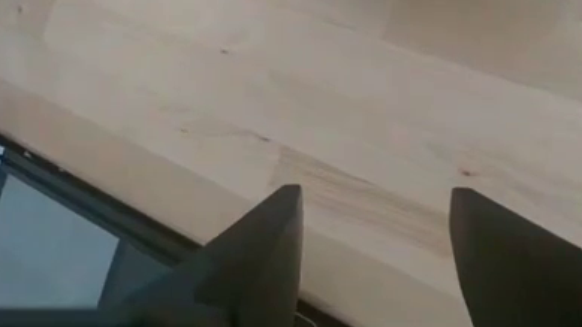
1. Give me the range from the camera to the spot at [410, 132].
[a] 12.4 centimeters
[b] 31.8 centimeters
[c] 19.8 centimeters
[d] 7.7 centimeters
b
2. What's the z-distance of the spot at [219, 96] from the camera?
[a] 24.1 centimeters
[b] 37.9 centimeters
b
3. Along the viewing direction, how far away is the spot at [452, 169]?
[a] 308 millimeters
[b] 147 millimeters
a
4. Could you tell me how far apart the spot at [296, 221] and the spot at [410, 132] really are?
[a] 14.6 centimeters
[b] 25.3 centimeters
b
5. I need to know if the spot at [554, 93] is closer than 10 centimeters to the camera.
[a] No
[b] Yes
a
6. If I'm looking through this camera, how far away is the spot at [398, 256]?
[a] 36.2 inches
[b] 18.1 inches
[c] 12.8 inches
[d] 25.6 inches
c
